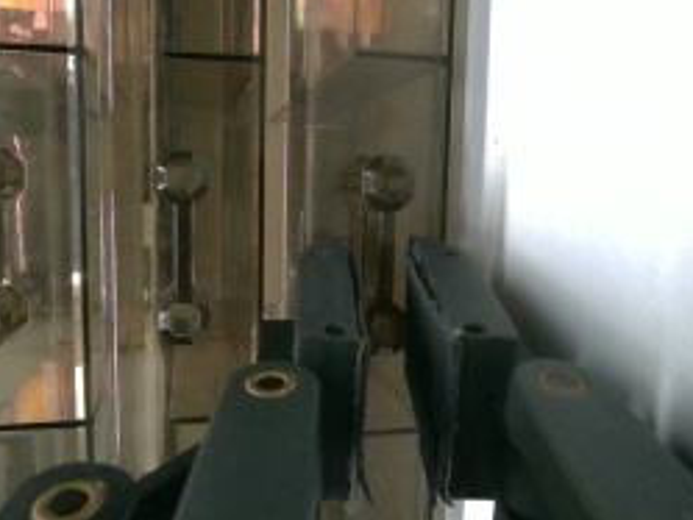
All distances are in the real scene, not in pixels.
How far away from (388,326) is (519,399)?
3.8 cm

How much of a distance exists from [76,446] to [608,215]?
0.298 ft

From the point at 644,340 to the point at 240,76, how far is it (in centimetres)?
7.2

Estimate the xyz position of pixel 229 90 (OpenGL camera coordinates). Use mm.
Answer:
(-20, 28, -100)

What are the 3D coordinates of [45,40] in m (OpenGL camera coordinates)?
(-0.047, 0.035, -0.092)

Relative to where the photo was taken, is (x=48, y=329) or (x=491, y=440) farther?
(x=48, y=329)

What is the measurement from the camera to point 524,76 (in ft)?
0.316

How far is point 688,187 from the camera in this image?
2.65 inches

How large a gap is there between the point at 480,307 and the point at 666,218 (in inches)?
0.93

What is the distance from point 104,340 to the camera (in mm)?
100

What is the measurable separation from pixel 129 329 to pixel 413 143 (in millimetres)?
58

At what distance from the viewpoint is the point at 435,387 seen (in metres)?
0.080

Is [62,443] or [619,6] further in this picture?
[62,443]

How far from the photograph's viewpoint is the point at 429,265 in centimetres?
9.2

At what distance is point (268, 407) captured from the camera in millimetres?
63

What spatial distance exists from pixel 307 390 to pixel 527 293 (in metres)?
0.037

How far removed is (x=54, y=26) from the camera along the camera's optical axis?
0.303ft

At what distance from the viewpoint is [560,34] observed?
0.088 metres

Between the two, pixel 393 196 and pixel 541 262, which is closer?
pixel 541 262

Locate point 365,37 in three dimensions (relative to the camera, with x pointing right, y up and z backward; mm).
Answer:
(3, 38, -104)

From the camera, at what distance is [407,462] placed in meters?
0.111
